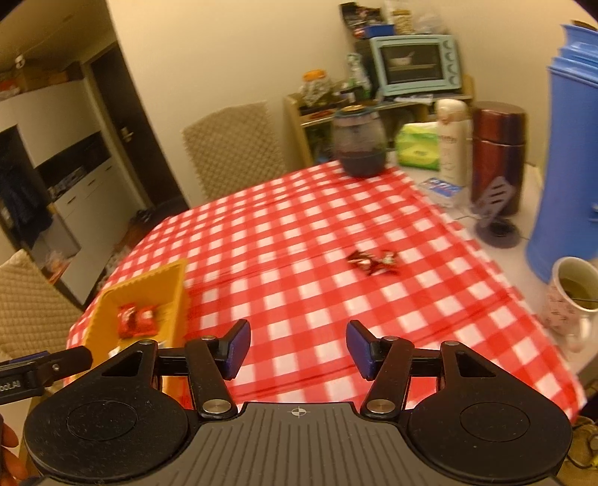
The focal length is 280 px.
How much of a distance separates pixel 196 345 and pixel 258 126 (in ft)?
4.250

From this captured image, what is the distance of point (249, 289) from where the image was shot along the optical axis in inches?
17.79

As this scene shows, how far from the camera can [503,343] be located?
0.254 metres

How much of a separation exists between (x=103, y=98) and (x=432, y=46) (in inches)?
132.27

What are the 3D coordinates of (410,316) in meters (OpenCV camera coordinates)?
(0.144, 0.075, 0.332)

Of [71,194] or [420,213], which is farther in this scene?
[71,194]

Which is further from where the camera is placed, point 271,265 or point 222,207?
point 222,207

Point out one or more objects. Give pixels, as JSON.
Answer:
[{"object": "mug", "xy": [570, 299]}]

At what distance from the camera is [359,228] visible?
0.495m

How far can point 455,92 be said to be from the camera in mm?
1068

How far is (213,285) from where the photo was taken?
48.3 cm

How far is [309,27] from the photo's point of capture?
1085 mm

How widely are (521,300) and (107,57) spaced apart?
3.831 meters

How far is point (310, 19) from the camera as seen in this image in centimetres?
105.8

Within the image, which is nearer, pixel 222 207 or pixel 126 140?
pixel 222 207

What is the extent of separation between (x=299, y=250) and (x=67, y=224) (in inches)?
93.62

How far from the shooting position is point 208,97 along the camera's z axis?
125.4cm

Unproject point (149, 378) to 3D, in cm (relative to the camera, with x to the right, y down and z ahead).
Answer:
(-4.1, 3.3, 6.4)
